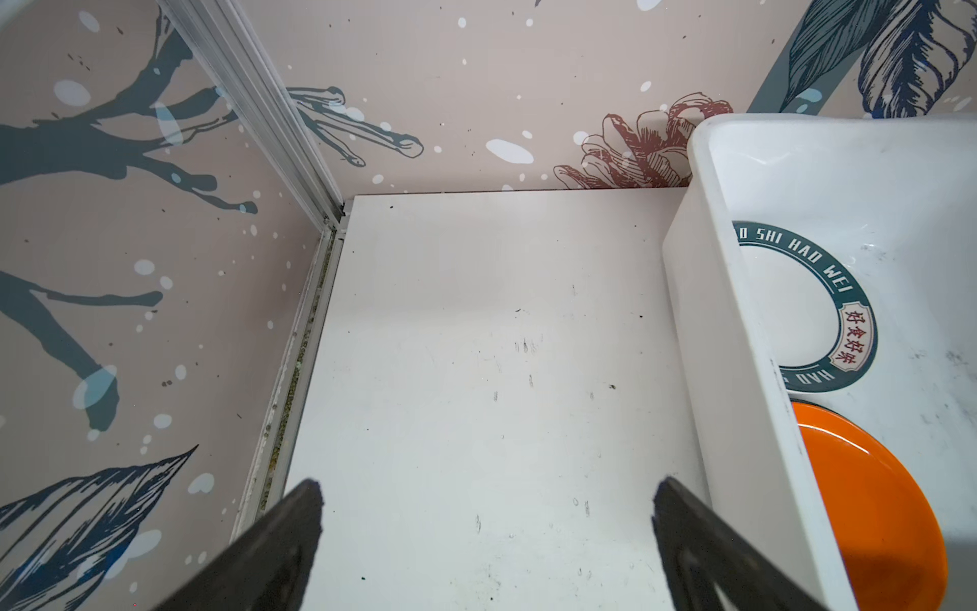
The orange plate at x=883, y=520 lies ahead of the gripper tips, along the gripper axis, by 10.8 cm.
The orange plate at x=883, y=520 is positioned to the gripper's right.
